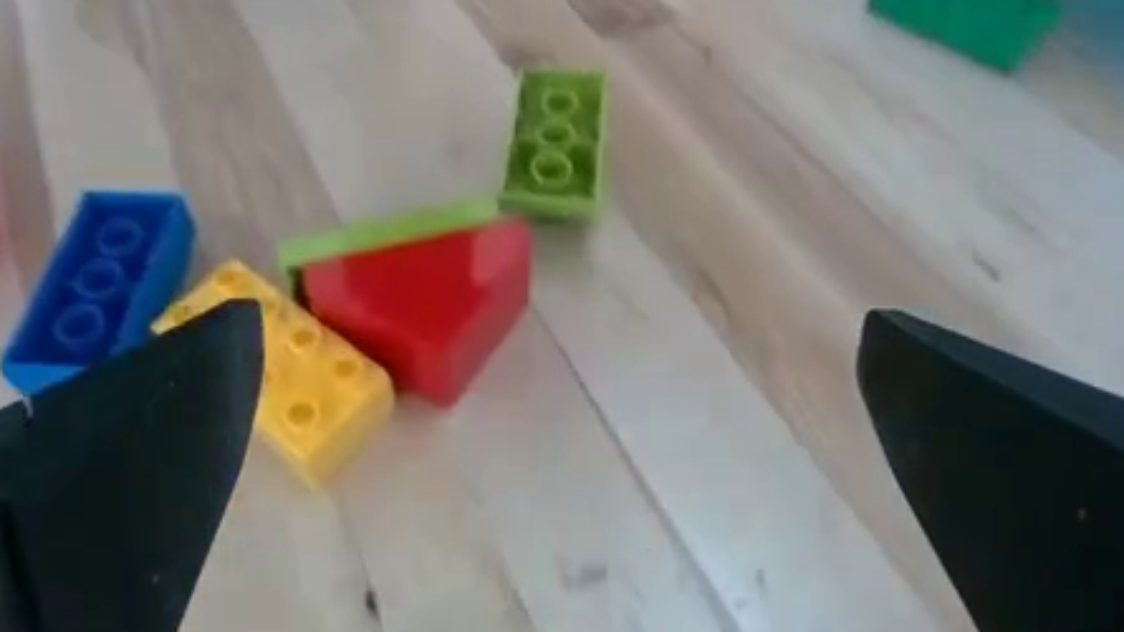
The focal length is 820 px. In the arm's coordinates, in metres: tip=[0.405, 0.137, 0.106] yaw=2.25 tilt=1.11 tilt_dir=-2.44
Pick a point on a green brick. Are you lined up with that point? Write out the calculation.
Green brick: pixel (556, 145)
Where the gripper would land if it went straight down: (554, 613)
Error right in the image ~ 0.009 m
Error up in the image ~ 0.138 m
Image right, in the arm's axes = (cos(yaw), sin(yaw)) = (cos(2.25), sin(2.25)) = (-0.628, 0.778)
Image up, in the arm's axes = (-sin(yaw), cos(yaw)) = (-0.778, -0.628)
Move = error right * image right + error up * image up = 0.009 * (-0.628, 0.778) + 0.138 * (-0.778, -0.628) = (-0.113, -0.080) m
Goal = tip + move = (0.405, 0.137) + (-0.113, -0.080) = (0.292, 0.057) m
Distance to move = sqrt((-0.113)**2 + (-0.080)**2) = 0.138 m
Lined up (within 0.02 m)? 0.138 >= 0.02, so no
